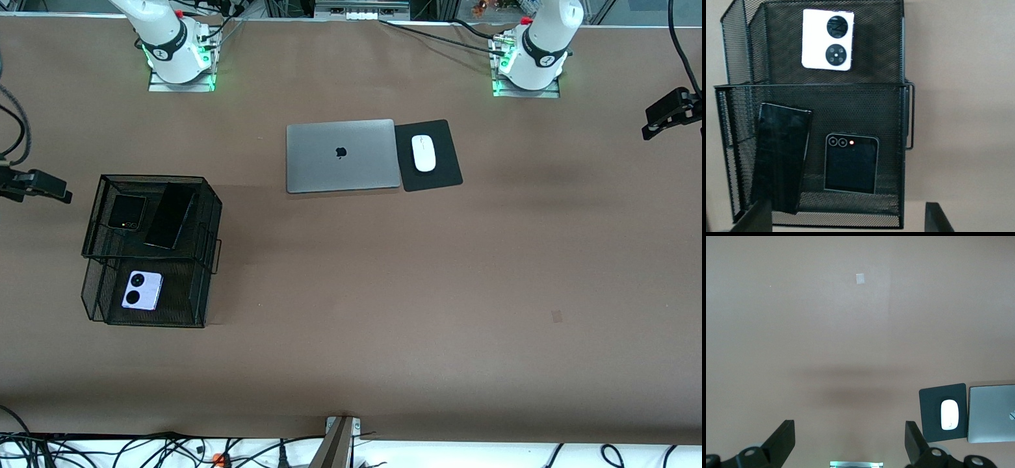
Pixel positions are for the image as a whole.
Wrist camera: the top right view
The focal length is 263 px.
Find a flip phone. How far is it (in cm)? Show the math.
Location: (851, 162)
Opposite edges: (848, 191), (853, 135)
Span in the image = sqrt((853 - 848)^2 + (191 - 135)^2) = 56 px
True span: about 8.0 cm
Distance from the camera = focal length * true span / span in the image = 263 * 8.0 / 56 = 37.6 cm
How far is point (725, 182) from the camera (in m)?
0.537
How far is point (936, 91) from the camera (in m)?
0.472
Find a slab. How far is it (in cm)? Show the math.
Location: (781, 157)
Opposite edges: (755, 153), (804, 162)
Span in the image = sqrt((804 - 755)^2 + (162 - 153)^2) = 50 px
True span: about 7.3 cm
Distance from the camera = focal length * true span / span in the image = 263 * 7.3 / 50 = 38.4 cm
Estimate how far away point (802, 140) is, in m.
0.363
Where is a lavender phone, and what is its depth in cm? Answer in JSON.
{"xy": [827, 39], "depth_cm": 38.0}
